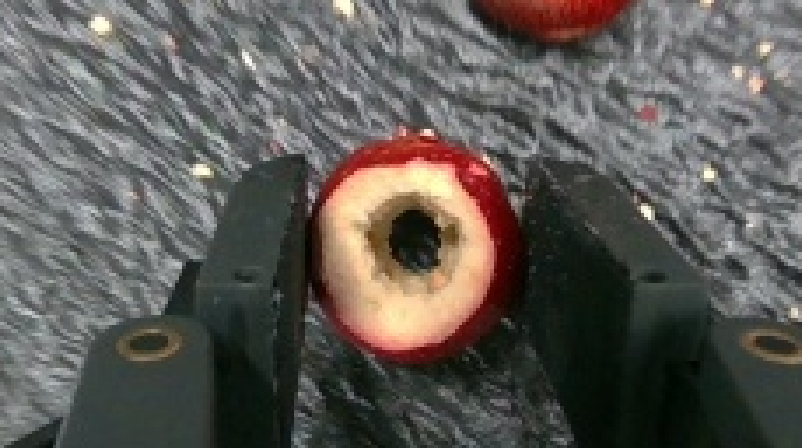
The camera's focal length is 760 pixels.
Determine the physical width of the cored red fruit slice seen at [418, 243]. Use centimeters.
2.5

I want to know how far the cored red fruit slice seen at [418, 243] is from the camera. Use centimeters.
10.6

